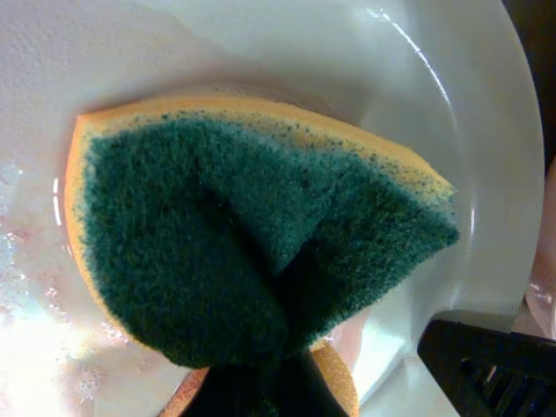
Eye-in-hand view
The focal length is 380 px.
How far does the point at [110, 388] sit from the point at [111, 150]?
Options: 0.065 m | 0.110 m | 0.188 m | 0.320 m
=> 0.065 m
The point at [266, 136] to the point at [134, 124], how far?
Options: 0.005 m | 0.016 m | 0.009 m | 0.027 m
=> 0.027 m
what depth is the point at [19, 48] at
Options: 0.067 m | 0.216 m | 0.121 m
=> 0.067 m
